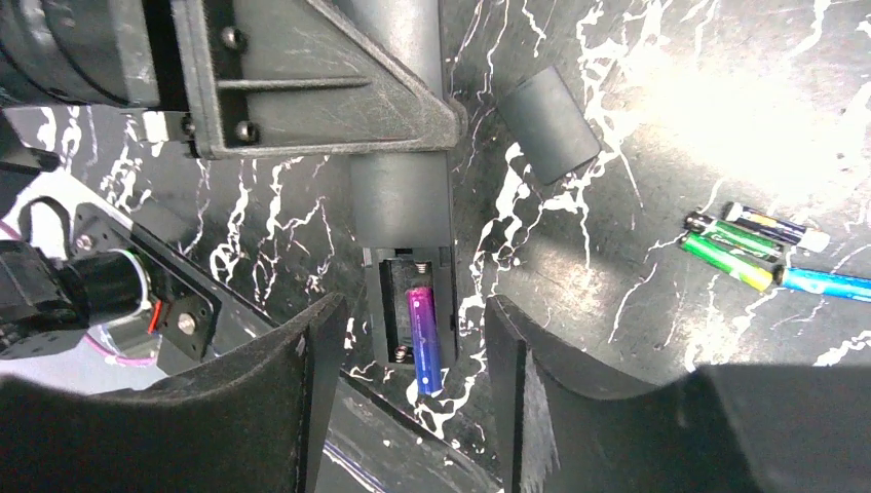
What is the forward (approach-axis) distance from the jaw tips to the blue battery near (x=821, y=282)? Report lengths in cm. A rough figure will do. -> 4 centimeters
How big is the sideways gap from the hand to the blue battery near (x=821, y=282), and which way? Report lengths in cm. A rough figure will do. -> Right by 19 centimeters
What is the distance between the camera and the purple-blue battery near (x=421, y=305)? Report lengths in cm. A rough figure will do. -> 18 centimeters
